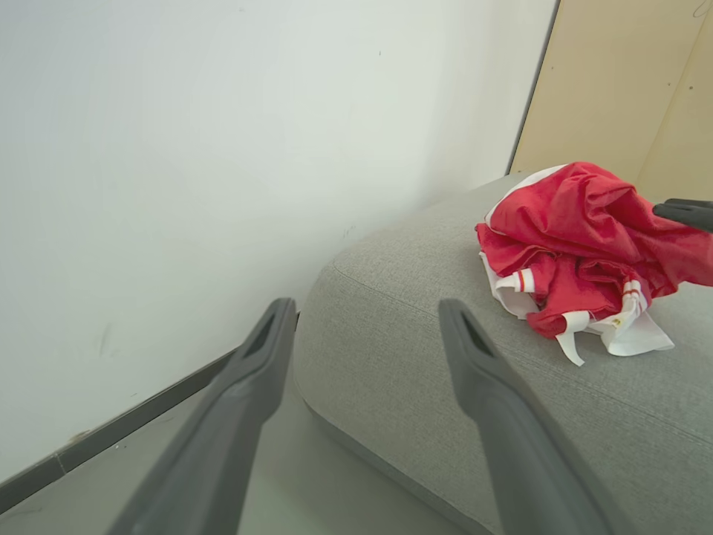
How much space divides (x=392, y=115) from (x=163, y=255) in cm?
60.6

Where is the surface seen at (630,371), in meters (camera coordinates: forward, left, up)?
(0.325, -0.266, -0.100)

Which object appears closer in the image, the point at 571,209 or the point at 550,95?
the point at 571,209

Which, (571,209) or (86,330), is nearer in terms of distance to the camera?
(571,209)

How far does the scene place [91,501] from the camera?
49.5 cm

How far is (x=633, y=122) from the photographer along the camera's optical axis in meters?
1.434

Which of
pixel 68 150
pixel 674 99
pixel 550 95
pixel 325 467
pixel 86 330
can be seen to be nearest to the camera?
pixel 68 150

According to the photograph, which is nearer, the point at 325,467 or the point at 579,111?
the point at 325,467

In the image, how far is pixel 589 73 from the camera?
1479 millimetres

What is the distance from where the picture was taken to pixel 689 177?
139.7cm

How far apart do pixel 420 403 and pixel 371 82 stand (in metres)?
0.666

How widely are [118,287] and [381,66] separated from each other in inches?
25.83

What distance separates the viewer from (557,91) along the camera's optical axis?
1.564 meters

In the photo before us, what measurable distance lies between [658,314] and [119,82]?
27.18 inches

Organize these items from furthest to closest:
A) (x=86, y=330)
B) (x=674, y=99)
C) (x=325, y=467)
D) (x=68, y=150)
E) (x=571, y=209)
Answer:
(x=674, y=99) → (x=325, y=467) → (x=86, y=330) → (x=68, y=150) → (x=571, y=209)

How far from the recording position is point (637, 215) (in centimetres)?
32.4

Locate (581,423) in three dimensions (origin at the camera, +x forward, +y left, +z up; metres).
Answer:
(0.320, -0.213, -0.148)

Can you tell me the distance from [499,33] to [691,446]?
51.17 inches

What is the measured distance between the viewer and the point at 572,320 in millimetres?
323

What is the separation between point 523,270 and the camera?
36.2 cm

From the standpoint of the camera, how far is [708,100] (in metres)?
1.289

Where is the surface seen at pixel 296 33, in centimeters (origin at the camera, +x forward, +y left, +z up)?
(60.2, 9.8, 38.3)

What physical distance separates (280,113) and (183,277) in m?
0.324
